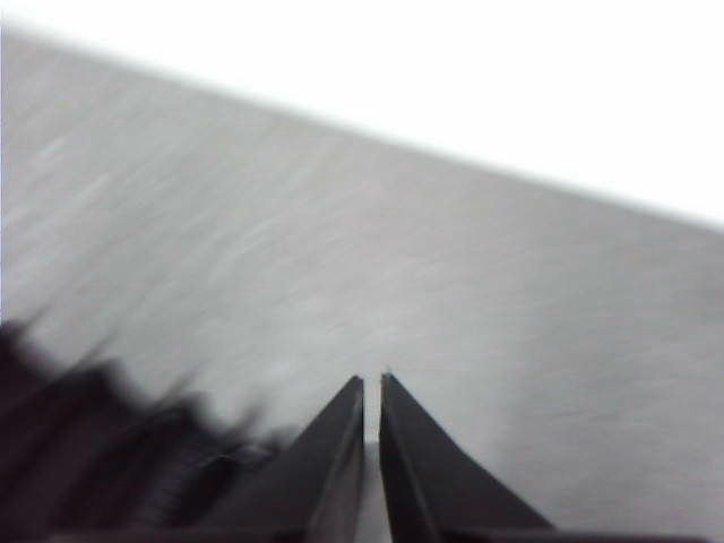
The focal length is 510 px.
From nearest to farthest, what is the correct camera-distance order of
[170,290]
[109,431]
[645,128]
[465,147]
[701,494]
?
[109,431] → [701,494] → [170,290] → [645,128] → [465,147]

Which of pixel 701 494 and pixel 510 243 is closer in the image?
pixel 701 494

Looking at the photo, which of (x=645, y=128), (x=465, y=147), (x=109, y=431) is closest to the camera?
(x=109, y=431)

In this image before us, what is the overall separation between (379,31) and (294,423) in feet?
1.325

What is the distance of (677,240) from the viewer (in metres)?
0.574

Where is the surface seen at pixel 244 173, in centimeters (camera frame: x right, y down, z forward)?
(-14.5, -11.1, 58.7)

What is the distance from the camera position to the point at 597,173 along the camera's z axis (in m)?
0.569

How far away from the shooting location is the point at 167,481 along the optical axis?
1.004 ft

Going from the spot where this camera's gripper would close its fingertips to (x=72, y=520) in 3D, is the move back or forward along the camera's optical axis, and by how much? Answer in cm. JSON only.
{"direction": "forward", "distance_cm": 17.4}

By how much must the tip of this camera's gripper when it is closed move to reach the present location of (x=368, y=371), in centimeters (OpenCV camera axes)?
(-0.3, 5.3, 29.1)

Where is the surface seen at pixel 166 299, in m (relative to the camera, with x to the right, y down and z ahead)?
(-0.178, 0.026, 0.447)

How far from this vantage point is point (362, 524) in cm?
33.1

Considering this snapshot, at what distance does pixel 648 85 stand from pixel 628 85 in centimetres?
1.8

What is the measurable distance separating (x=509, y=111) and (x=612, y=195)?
0.155 m

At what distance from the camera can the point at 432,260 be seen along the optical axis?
51.4 centimetres

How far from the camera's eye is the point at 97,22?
0.644 meters

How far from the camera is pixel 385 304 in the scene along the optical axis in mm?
467

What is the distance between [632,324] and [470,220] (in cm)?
19.2

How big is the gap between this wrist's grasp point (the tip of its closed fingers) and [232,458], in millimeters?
252

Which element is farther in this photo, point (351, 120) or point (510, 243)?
point (351, 120)

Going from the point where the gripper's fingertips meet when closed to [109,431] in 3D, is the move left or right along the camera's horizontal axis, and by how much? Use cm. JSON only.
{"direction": "left", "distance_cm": 17.0}

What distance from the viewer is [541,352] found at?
444 millimetres

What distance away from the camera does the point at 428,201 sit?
583mm

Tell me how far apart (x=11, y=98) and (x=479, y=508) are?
2.579ft

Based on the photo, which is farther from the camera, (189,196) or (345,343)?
(189,196)

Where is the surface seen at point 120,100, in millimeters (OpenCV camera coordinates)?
(-328, -223, 672)

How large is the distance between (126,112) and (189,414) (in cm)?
45.0
